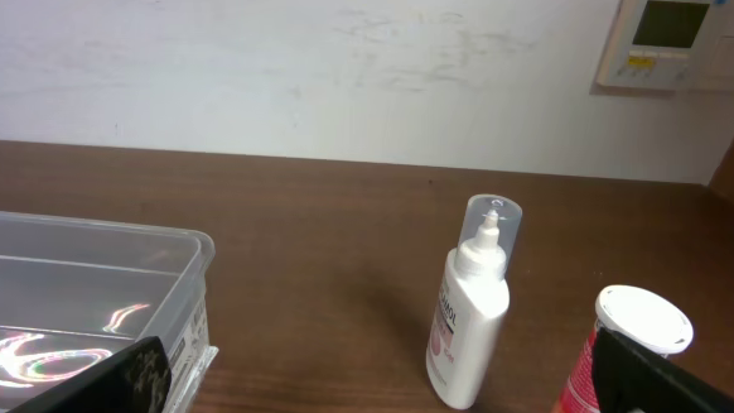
Query: How far is pixel (19, 274) from where the picture was taken? Use a full sentence.
Result: The distance between the lens and pixel (19, 274) is 28.7 centimeters.
Query: Camera-to-pixel (320, 5) range? Use a full sentence.
Result: Pixel (320, 5) has a depth from the camera of 53.3 centimeters.
Query: Is pixel (429, 308) less than 80 centimeters out from the lens? Yes or no?
Result: Yes
Query: Nearer to camera: pixel (595, 384), or pixel (546, 118)? Use a full sentence.
Result: Of pixel (595, 384) and pixel (546, 118), the shallower in depth is pixel (595, 384).
Query: How far into the scene is pixel (314, 162), counting from the camera? Use a full sentence.
Result: Pixel (314, 162) is at a depth of 61.9 centimeters.
